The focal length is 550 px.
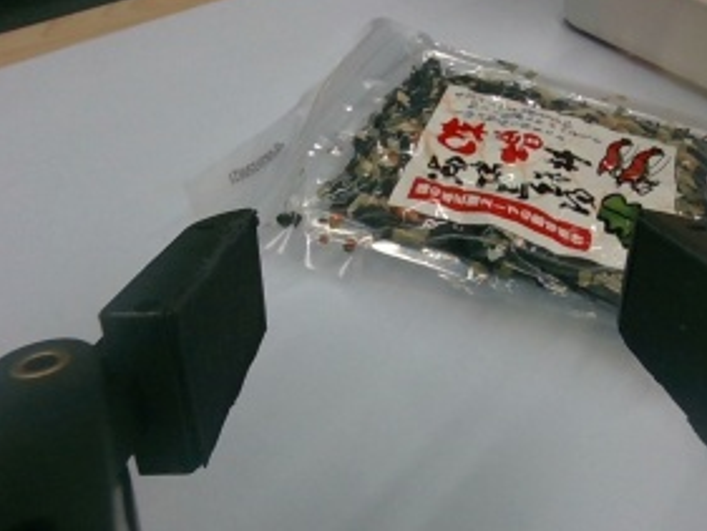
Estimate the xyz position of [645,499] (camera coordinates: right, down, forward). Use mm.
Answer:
(93, 75, 164)

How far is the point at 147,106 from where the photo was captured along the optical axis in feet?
0.961

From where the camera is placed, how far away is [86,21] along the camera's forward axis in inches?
14.27

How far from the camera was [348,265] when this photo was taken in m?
0.224

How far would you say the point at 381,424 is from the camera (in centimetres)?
18.2

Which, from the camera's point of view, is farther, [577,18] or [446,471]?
[577,18]

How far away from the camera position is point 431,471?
0.560 ft

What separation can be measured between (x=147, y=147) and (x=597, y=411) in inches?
9.08

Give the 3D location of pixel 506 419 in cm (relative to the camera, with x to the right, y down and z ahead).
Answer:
(5.3, 5.3, 18.2)

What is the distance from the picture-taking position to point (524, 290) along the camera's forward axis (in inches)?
7.92

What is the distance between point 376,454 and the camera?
0.175 m

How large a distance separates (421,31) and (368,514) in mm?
298

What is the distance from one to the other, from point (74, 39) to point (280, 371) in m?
0.262

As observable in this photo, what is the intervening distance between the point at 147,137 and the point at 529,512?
0.237m

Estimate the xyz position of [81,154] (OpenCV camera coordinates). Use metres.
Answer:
(-0.125, -0.051, 0.268)

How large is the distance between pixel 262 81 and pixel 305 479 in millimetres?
222

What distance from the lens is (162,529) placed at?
16.1 cm

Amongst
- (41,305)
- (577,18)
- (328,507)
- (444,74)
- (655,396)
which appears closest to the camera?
(328,507)

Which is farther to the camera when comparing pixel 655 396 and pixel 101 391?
pixel 655 396

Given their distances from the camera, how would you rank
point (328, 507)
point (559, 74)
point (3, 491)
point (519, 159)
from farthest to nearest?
point (559, 74) > point (519, 159) > point (328, 507) > point (3, 491)

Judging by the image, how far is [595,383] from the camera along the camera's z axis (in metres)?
0.191

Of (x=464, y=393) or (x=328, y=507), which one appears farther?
(x=464, y=393)

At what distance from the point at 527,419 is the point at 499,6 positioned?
1.026ft
